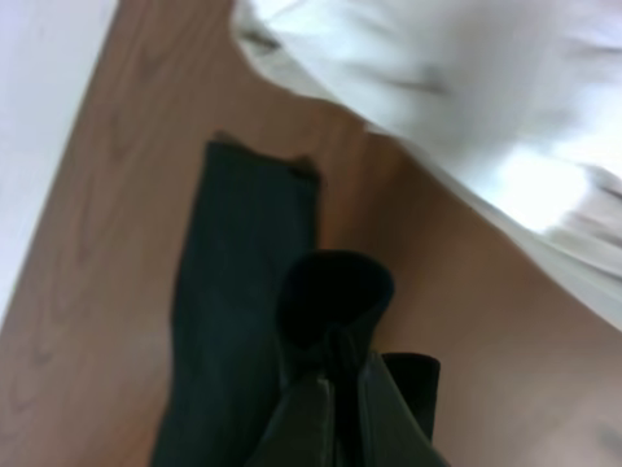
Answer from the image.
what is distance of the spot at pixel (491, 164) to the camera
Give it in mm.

193mm

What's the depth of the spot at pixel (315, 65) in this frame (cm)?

25.4cm

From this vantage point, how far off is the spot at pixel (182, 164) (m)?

0.387m

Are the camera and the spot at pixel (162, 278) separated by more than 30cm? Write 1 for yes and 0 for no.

1

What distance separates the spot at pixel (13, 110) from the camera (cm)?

44.5cm

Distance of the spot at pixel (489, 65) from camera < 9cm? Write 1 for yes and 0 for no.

0

